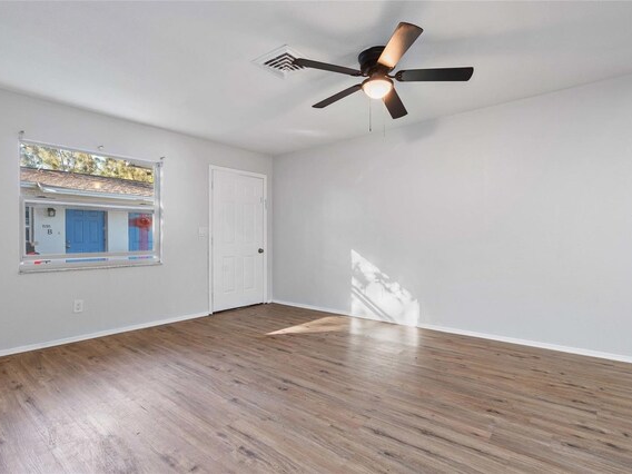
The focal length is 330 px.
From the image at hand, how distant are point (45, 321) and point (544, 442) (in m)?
4.41

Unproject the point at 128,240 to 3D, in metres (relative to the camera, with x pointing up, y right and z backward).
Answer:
(-0.05, -2.32, -4.14)

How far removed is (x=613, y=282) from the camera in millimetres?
2875

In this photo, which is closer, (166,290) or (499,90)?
(499,90)

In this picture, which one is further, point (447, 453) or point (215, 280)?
point (215, 280)

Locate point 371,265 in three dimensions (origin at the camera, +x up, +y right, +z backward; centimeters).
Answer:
(-39, 77, -449)

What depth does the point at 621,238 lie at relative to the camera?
2.84 metres

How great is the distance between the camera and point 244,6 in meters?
2.04

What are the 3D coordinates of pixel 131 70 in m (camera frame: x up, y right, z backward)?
(1.41, -1.56, -2.82)

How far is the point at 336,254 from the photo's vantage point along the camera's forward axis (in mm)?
4894

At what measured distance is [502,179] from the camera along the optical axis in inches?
136

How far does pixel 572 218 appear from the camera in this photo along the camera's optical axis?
3.06m

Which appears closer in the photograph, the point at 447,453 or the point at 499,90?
the point at 447,453

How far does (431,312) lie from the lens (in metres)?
3.95

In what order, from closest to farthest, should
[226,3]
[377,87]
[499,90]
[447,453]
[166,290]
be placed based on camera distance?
[447,453] < [226,3] < [377,87] < [499,90] < [166,290]

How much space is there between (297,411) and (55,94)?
3.72 m

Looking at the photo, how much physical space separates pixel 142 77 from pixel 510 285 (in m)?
4.13

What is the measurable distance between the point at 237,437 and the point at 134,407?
2.80ft

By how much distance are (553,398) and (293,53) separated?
318 cm

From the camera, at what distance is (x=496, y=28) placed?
86.6 inches

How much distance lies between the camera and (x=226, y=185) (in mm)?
5094

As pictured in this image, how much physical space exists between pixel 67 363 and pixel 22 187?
182cm

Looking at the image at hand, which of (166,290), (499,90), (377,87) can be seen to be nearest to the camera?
(377,87)
